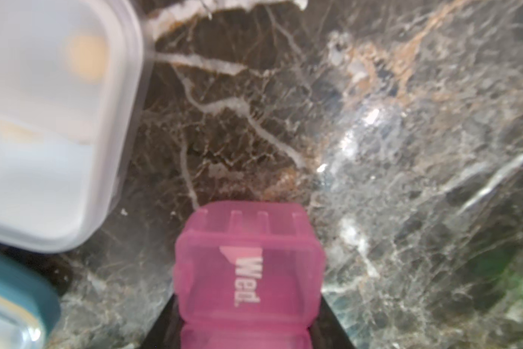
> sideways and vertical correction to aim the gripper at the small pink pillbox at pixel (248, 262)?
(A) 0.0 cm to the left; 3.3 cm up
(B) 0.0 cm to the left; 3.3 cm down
A
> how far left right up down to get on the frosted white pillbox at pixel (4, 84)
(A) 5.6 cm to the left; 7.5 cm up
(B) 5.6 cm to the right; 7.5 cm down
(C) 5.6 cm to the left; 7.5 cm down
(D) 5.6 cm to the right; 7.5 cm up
A
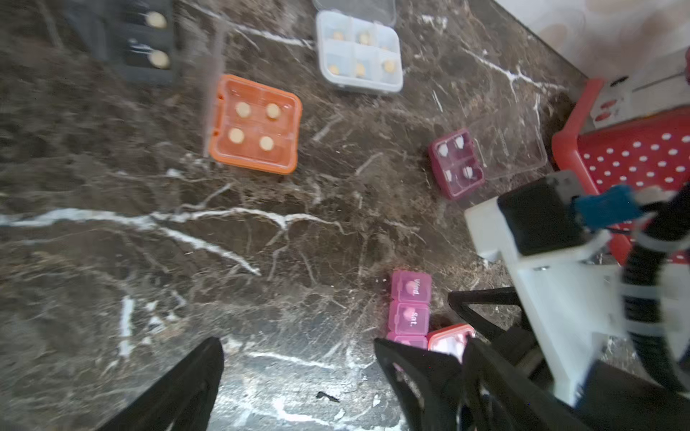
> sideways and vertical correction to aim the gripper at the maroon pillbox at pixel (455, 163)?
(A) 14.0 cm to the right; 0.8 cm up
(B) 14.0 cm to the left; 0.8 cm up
A
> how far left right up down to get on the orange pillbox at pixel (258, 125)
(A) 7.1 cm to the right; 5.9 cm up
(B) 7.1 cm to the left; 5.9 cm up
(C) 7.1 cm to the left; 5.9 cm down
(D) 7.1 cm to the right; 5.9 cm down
B
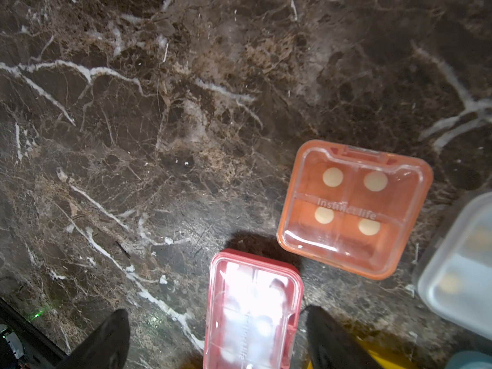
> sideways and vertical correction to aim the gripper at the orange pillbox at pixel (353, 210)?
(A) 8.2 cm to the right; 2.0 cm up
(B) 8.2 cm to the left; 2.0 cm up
A
